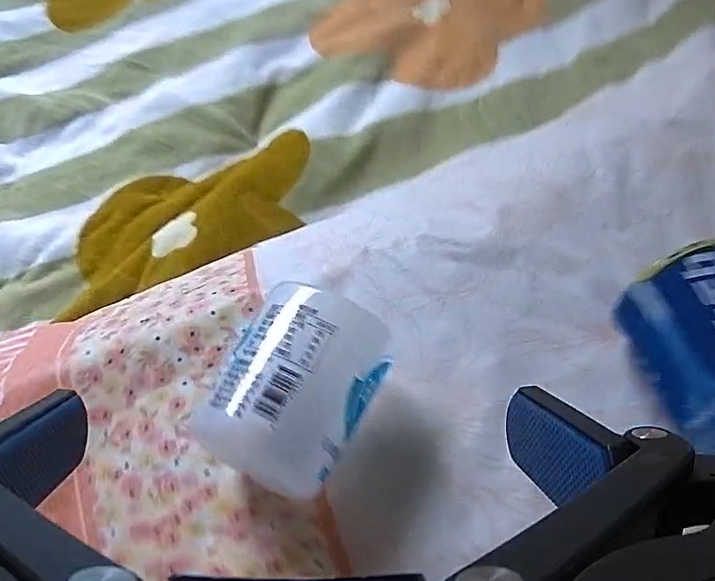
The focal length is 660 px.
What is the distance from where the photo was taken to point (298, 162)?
59.8 cm

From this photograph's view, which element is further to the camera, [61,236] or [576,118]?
[61,236]

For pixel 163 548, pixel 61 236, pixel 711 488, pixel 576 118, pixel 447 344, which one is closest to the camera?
pixel 711 488

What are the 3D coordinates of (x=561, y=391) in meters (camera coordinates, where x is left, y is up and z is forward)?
(-0.092, -0.046, 0.283)

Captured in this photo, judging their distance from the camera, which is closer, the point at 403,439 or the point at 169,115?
the point at 403,439

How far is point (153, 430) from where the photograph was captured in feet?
0.97

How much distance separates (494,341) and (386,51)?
0.48 meters

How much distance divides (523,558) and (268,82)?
684 mm

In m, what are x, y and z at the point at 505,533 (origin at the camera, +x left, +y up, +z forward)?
(-0.062, -0.100, 0.254)

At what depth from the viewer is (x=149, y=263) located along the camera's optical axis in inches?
22.31

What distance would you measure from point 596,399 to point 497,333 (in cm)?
5.6

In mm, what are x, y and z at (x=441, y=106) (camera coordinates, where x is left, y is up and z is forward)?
(-85, 180, 630)

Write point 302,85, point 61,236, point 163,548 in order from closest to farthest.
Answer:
point 163,548 < point 61,236 < point 302,85

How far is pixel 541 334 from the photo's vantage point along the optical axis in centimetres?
29.8

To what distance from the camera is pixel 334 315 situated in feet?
0.84

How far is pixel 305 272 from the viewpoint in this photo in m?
0.33

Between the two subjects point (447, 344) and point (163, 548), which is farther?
point (447, 344)

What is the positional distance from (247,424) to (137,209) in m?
0.44

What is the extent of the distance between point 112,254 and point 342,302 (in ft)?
1.34

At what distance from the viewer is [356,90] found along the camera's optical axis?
653 millimetres

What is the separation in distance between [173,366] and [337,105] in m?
0.41

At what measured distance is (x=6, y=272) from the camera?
60.4 cm

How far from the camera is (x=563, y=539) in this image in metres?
0.07
